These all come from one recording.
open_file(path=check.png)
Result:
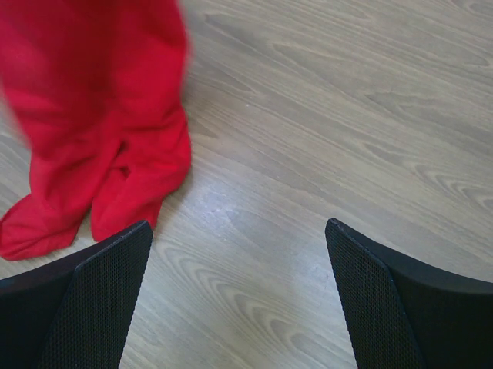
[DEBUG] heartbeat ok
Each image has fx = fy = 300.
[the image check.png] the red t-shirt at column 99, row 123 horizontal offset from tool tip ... left: 14.9 centimetres
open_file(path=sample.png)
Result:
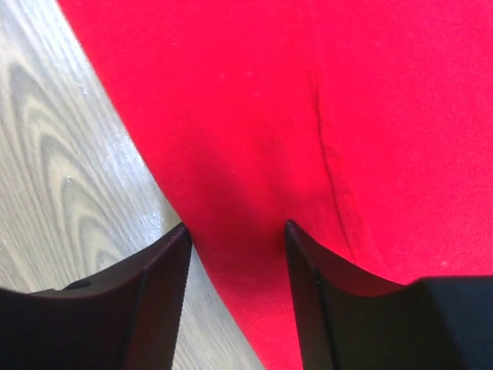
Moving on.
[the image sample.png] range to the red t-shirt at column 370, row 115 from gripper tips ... 8.2 centimetres
